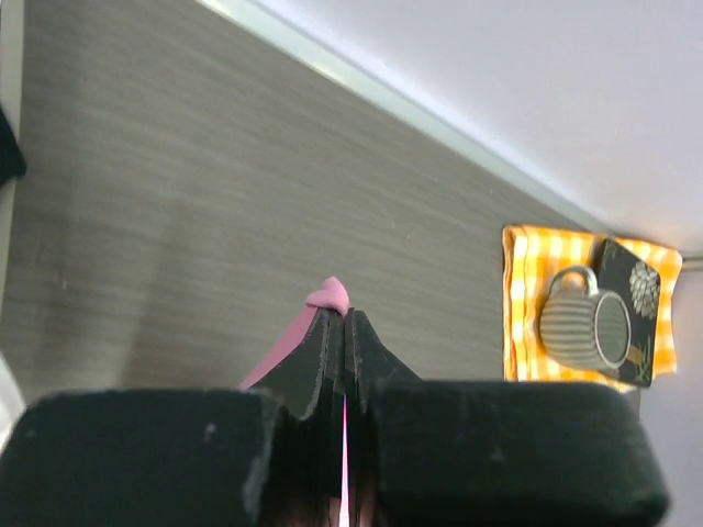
pixel column 566, row 248 camera depth ... 0.56 meters.
measured depth of pixel column 278, row 213 ... 0.35 meters.
estimated depth of pixel column 551, row 228 ... 0.58 meters.
pixel column 180, row 193 observed depth ... 0.31 meters.
farther object (pixel column 377, row 292 | pixel column 130, row 304) ... Pixel column 377, row 292.
distance camera to pixel column 680, row 27 ... 0.31 meters.
